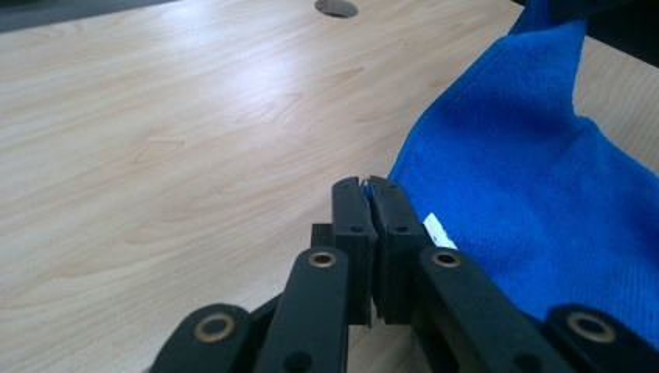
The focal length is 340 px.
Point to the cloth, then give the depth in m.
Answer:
(536, 202), 0.194 m

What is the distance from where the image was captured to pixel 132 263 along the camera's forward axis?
167 mm

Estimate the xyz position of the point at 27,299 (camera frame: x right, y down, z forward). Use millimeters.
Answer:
(-136, 51, 150)

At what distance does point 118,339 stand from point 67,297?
0.109 ft

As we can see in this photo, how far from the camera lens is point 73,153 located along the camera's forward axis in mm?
204

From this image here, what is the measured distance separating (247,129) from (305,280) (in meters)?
0.189

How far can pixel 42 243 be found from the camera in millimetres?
167

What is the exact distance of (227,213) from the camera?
192 mm

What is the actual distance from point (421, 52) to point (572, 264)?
0.241 m

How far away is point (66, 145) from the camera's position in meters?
0.207

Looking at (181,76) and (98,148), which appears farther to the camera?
(181,76)

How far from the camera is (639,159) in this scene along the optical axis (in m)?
0.275

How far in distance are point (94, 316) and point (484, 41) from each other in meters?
0.420

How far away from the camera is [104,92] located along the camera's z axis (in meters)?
0.241

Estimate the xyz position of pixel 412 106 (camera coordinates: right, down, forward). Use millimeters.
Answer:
(68, -66, 279)

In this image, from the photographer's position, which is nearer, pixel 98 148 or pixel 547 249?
pixel 547 249

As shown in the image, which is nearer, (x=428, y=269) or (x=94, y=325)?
(x=428, y=269)

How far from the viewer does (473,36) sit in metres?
0.377
